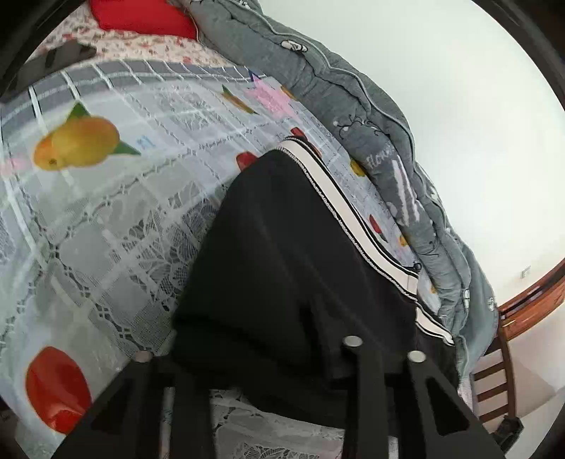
[request] depth of the surface at 175,355
In millimetres, please.
[reply] 67 mm.
[request] depth of the surface at 231,130
In millimetres, please.
[reply] 209 mm.
[request] depth of the surface at 352,144
In millimetres, please.
[reply] 471 mm.
[request] depth of the surface at 187,219
In millimetres, please.
[reply] 123 mm.
[request] depth of the surface at 302,133
In millimetres, please.
[reply] 398 mm.
